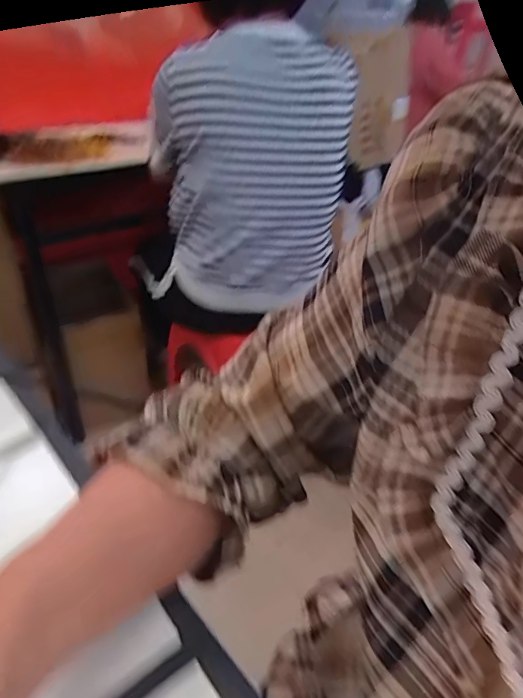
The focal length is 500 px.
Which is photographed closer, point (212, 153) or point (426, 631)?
point (426, 631)

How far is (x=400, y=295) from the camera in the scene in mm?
219

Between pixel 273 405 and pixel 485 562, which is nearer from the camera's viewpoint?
pixel 485 562

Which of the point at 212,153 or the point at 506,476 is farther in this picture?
the point at 212,153

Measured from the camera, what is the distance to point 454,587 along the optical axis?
22.1cm

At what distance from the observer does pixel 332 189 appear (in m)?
0.940

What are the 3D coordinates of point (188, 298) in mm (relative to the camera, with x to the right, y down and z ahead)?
(-164, -112, 1119)

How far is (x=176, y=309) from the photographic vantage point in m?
1.165

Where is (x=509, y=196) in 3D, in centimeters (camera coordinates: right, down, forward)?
(9.9, -6.1, 19.9)

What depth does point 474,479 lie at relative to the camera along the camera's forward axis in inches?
8.18

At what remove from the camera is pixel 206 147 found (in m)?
0.842

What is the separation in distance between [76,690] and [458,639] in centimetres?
17.1

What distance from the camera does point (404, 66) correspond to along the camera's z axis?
71.45 inches

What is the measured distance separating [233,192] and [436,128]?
0.714 m

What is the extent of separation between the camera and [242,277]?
97.8 cm

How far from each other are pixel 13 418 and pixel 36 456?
33mm

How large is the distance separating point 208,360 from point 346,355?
3.634 ft

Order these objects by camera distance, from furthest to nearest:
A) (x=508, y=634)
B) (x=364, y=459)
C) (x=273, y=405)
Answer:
(x=273, y=405) > (x=364, y=459) > (x=508, y=634)

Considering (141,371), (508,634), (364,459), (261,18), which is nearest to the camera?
(508,634)

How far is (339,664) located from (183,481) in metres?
0.144

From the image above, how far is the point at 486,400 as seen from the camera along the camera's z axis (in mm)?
202

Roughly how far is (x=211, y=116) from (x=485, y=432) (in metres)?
0.791

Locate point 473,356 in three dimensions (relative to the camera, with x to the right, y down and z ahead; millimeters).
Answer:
(86, 3, 203)
